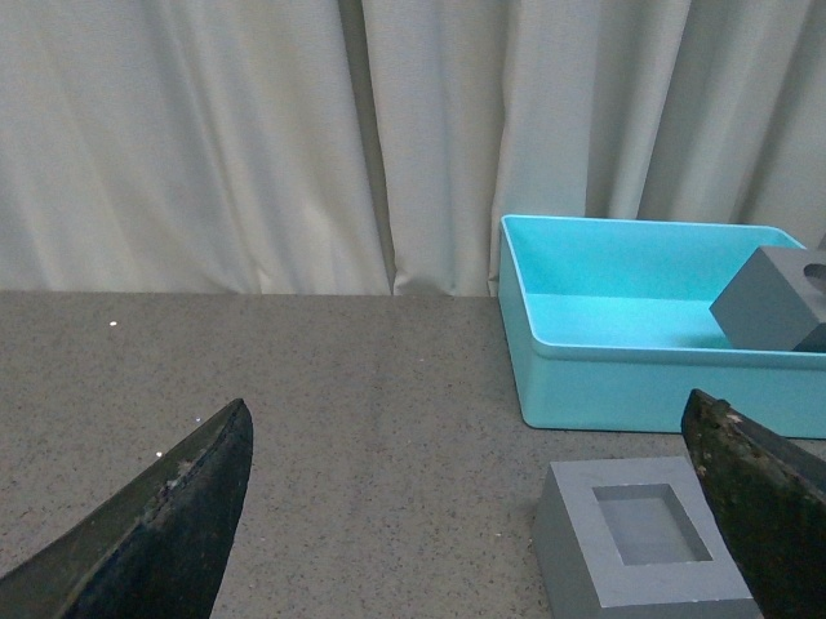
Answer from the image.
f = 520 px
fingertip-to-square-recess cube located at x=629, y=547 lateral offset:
0.11 m right
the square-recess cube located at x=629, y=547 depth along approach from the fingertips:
0.11 m
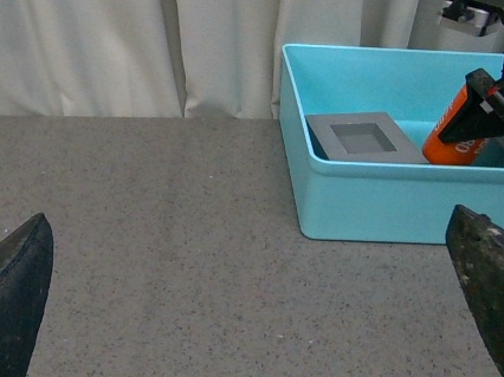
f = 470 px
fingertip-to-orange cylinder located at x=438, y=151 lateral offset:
0.22 m right
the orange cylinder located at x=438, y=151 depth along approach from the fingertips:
0.31 m
